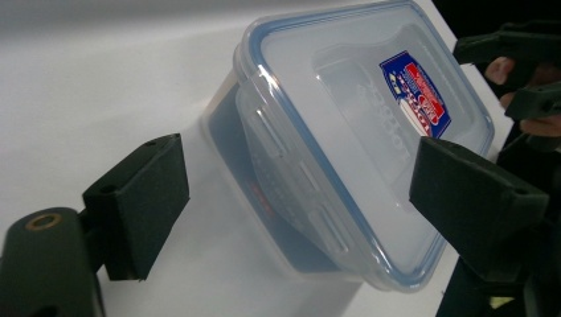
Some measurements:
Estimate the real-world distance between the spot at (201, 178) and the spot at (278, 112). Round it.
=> approximately 6 cm
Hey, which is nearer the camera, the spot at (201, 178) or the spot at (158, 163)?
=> the spot at (158, 163)
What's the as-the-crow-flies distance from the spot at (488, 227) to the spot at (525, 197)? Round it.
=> approximately 1 cm
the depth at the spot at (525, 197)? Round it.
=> approximately 7 cm
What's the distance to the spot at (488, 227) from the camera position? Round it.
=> approximately 7 cm
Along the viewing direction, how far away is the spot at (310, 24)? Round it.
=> approximately 13 cm
